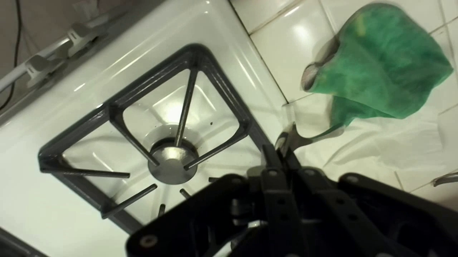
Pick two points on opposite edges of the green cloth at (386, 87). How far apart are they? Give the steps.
Actual span ≈ 11.1 cm
Opposite edges: (339, 46), (414, 112)
Apparent span = √((414 − 339)² + (112 − 46)²) = 100 px
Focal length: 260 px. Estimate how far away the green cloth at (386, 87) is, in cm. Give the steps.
Depth = focal length × actual span / apparent span = 260 × 11.1 / 100 = 28.9 cm
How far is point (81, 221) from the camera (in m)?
0.403
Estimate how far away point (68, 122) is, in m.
0.327
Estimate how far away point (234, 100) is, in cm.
31.9
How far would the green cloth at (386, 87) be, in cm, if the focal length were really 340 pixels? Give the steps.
Depth = focal length × actual span / apparent span = 340 × 11.1 / 100 = 37.7 cm
